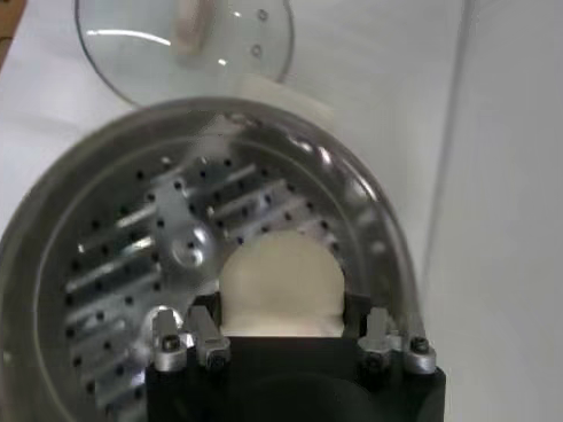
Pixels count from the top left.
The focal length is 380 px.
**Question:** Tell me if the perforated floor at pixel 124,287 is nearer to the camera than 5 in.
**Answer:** No.

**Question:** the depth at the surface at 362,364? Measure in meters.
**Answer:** 0.152 m.

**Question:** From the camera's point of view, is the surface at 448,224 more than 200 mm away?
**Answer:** Yes.

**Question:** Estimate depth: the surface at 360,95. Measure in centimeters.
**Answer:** 55.5 cm.

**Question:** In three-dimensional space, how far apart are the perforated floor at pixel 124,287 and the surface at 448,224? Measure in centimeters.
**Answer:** 44.0 cm.

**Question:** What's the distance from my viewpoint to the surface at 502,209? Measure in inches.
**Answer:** 18.0 in.

